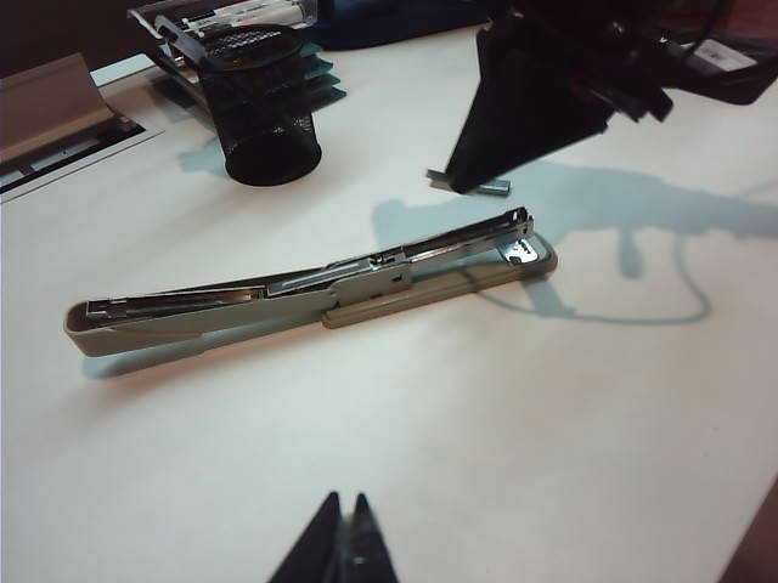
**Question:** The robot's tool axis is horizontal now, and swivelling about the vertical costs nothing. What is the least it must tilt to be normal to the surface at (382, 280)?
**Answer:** 2°

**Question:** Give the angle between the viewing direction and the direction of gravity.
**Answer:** 45°

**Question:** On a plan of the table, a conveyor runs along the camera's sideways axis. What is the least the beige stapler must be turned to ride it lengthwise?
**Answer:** 16°

